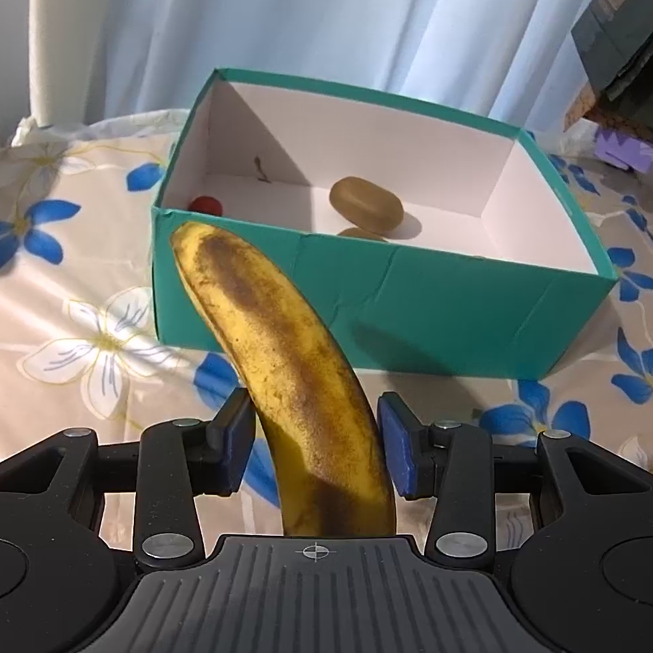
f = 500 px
Which is at a greater distance from the camera, the fuzzy brown kiwi near x=366, y=204 or the teal cardboard box near x=380, y=301?
Answer:
the fuzzy brown kiwi
How far should the jaws open to grab the fuzzy brown kiwi near x=366, y=204? A rough figure will do.
Answer:
0.04 m
So how long's the fuzzy brown kiwi near x=366, y=204? A rough figure will do.
Answer:
0.07 m
